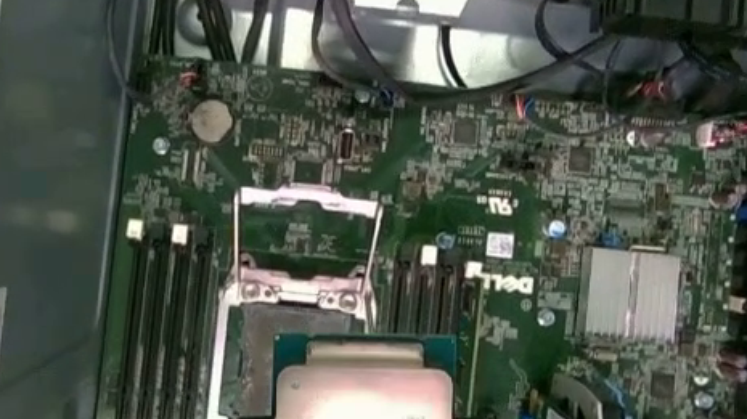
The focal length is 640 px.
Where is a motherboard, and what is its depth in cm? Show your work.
Position in the image: (574, 248)
Endpoints: (110, 284), (727, 303)
Size in pixels = √((727 - 110)² + (303 - 284)²) = 617 px
Physical size ≈ 30.1 cm
Depth = focal length · physical size / size in pixels = 640 · 30.1 / 617 = 31.2 cm
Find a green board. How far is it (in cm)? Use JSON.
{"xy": [469, 180], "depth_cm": 31.1}
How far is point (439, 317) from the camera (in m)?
0.303
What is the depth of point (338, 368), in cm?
15.3
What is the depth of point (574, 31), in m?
0.330
